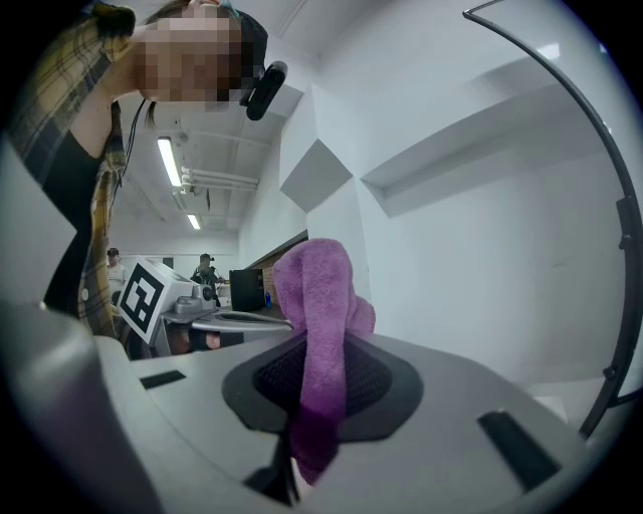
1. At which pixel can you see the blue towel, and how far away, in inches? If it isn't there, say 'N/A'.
N/A
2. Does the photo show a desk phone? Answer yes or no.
No
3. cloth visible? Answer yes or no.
Yes
